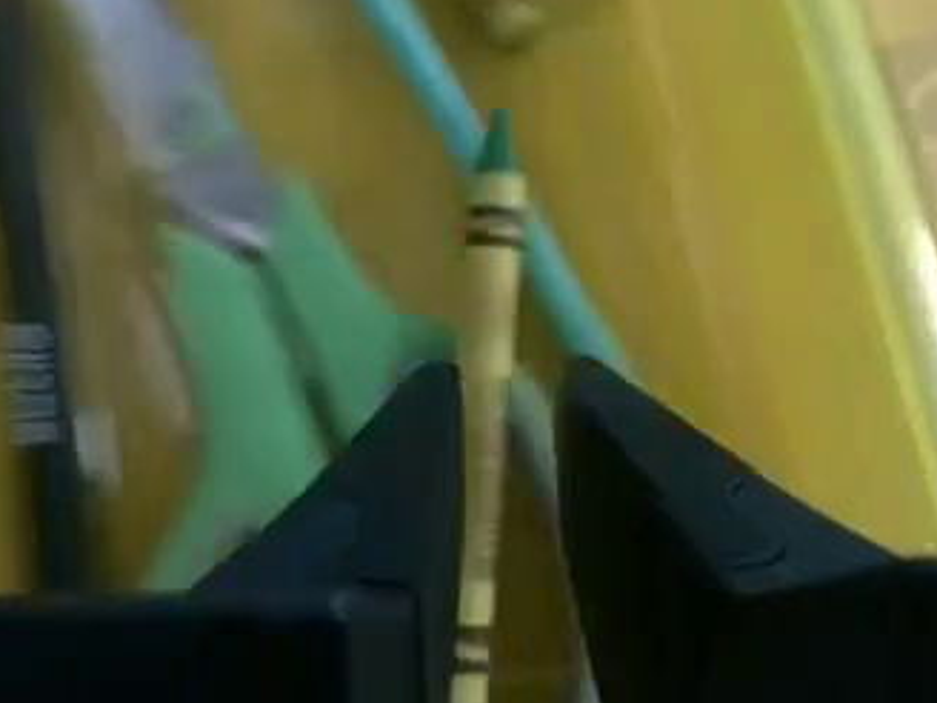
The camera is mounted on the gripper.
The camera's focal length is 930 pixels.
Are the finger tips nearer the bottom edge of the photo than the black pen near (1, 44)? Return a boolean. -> true
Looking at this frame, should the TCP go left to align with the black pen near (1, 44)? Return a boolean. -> true
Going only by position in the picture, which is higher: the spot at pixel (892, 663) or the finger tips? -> the finger tips
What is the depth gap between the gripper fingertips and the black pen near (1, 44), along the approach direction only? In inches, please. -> 2.6 in
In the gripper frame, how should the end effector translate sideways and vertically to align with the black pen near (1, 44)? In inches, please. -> left: 3.2 in and up: 1.2 in
